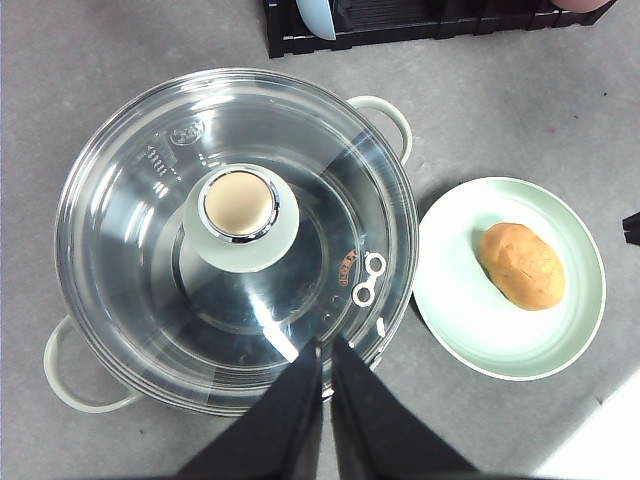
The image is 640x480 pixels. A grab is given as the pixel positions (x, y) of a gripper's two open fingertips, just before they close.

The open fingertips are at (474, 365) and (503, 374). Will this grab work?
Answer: No

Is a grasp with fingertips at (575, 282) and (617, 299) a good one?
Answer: Yes

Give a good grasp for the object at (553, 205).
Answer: [[439, 374], [470, 332]]

